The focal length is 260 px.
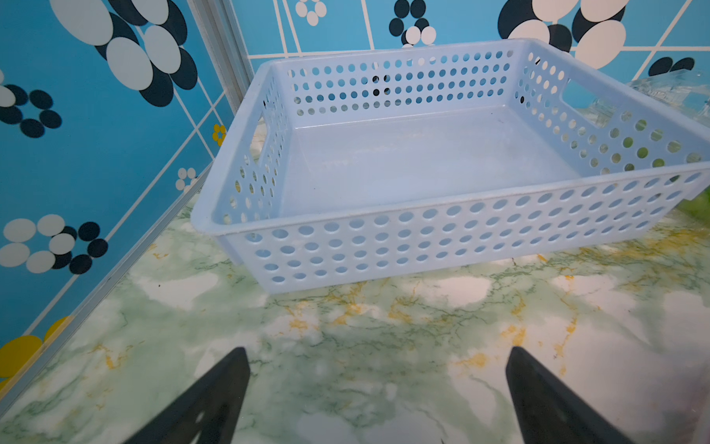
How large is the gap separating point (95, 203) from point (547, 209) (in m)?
0.383

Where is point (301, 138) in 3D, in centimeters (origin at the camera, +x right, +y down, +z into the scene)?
(-6.8, -10.4, 35.1)

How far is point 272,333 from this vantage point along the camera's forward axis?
19.3cm

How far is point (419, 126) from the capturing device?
0.349 m

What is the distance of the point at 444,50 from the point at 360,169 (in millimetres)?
179

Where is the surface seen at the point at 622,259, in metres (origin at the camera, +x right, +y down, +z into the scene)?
(0.214, 0.028, 0.197)

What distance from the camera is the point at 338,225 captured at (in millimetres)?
151

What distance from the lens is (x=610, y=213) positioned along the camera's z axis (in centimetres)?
17.5

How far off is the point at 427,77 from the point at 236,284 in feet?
1.035

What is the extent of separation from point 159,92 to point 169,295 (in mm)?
231

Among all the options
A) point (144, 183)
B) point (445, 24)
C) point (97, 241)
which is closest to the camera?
point (97, 241)

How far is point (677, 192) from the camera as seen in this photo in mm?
168

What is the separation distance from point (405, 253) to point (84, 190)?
295 mm

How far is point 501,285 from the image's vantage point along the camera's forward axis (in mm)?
195

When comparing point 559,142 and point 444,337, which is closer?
point 444,337

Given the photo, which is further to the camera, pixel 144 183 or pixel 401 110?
pixel 401 110

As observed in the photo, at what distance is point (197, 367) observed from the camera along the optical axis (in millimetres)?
184

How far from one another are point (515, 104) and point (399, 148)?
0.185 meters

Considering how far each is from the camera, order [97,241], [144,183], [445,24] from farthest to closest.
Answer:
[445,24] → [144,183] → [97,241]

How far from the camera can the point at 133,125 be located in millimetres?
291

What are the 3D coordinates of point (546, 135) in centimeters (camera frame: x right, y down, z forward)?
(22.6, -9.5, 29.4)

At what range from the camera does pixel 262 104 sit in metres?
0.256

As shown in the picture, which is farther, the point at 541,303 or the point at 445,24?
the point at 445,24
